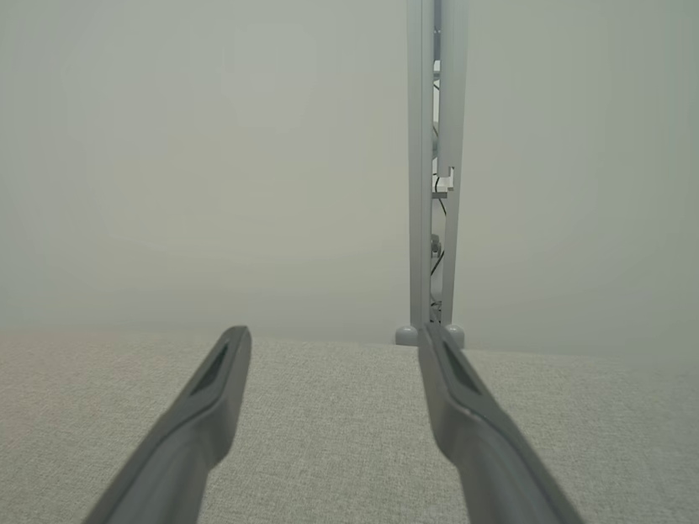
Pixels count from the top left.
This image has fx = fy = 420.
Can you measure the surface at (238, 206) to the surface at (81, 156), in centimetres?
29.7 cm
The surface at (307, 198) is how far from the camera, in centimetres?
67.2 cm
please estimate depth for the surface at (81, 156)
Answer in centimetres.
70.0 cm
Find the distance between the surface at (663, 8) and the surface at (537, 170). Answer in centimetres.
23.5 cm
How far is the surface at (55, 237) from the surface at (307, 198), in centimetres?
50.9 cm
